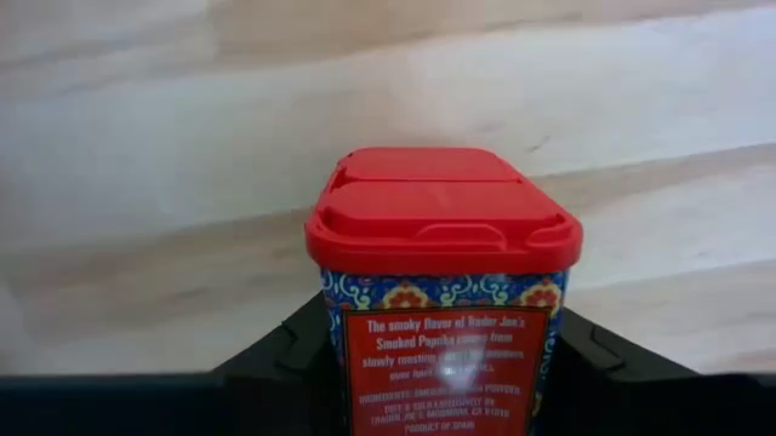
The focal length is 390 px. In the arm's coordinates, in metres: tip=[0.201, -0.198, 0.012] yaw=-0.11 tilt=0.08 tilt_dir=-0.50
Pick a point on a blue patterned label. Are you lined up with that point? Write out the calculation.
Blue patterned label: pixel (443, 297)
Where the gripper would land: (427, 290)
Gap right in the picture ≈ -0.005 m (as if seen from straight overhead; perspective puts the point's pixel right of the landing spot)
Gap up in the picture ≈ 0.026 m
Picture right, in the arm's axes = (cos(yaw), sin(yaw)) = (cos(-0.11), sin(-0.11)) = (0.994, -0.110)
Picture up, in the arm's axes = (-sin(yaw), cos(yaw)) = (0.110, 0.994)
Move = gap right * picture right + gap up * picture up = -0.005 * (0.994, -0.110) + 0.026 * (0.110, 0.994) = (-0.002, 0.026) m
New position = tip + move = (0.201, -0.198) + (-0.002, 0.026) = (0.199, -0.172) m
Length of the move = sqrt((-0.002)^2 + 0.026^2) = 0.026 m
Lined up (within 0.02 m)? 0.026 >= 0.02, so no
